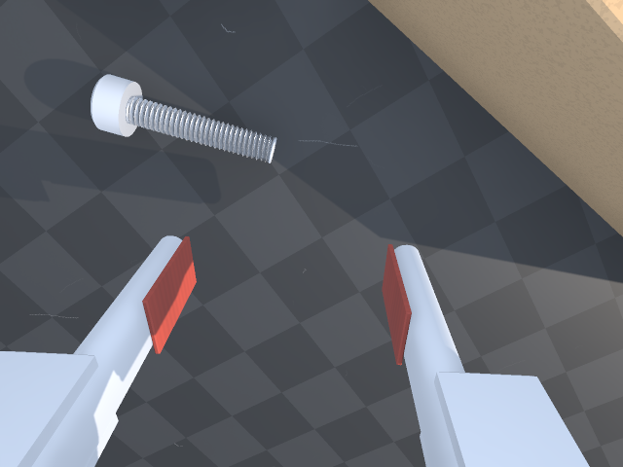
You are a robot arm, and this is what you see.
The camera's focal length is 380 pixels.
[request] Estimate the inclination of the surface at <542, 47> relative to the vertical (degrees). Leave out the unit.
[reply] 0
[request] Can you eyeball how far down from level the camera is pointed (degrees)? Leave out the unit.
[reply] 66
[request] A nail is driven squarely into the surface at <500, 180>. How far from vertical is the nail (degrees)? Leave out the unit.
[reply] 0
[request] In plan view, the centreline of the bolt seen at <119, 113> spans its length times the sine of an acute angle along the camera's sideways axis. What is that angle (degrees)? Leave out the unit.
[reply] 74
